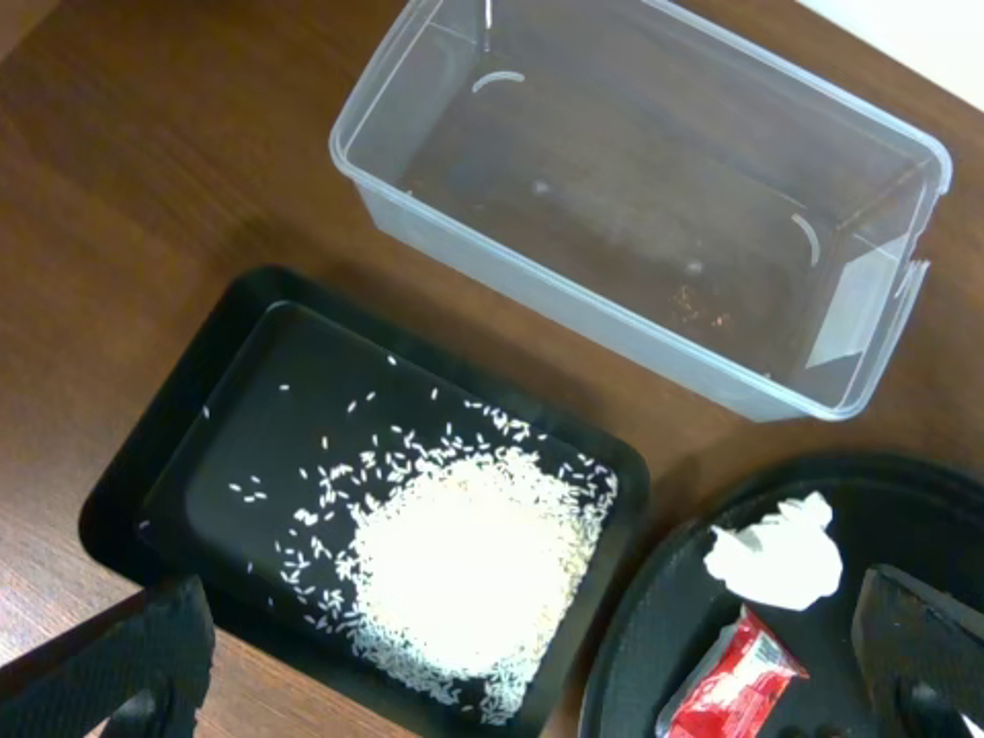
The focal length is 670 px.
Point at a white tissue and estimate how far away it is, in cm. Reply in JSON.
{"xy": [775, 562], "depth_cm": 38.0}
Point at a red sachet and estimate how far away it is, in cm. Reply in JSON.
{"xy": [722, 706], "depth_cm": 38.3}
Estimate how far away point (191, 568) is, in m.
0.383
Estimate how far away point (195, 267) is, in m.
0.423
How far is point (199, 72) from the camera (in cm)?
45.4
